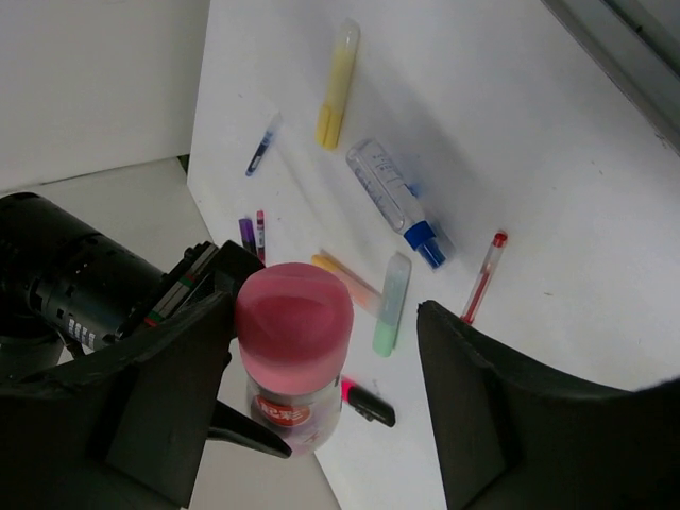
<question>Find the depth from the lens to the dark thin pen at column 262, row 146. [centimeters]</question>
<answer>55.2 cm.</answer>
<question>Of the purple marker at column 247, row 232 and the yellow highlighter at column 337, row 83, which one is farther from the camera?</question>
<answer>The purple marker.</answer>
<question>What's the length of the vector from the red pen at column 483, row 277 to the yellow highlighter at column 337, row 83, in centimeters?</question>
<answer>22.2 cm.</answer>
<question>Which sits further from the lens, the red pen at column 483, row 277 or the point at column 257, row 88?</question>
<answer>The point at column 257, row 88.</answer>
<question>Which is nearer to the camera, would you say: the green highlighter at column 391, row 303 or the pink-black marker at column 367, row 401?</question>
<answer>The green highlighter.</answer>
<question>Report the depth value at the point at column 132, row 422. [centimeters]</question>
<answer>7.8 cm.</answer>
